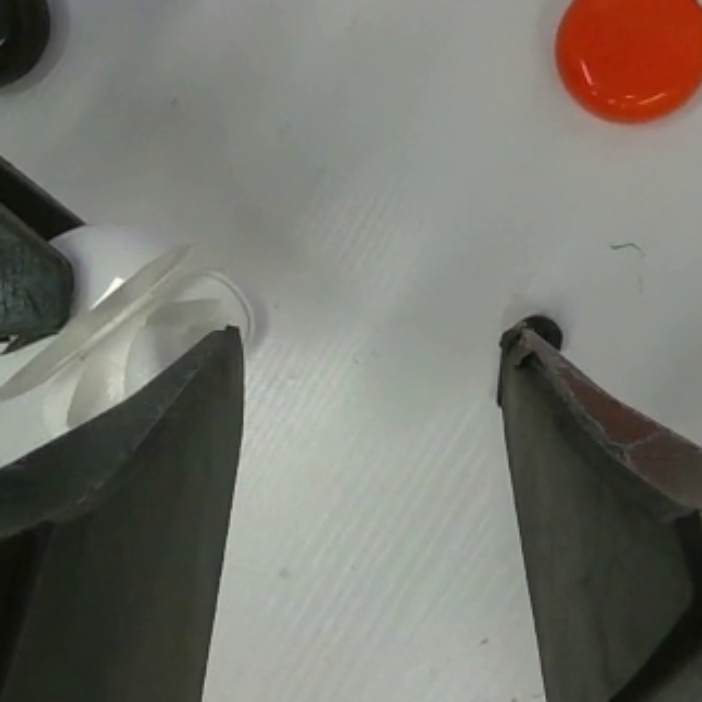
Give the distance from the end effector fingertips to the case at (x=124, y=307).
0.045 meters
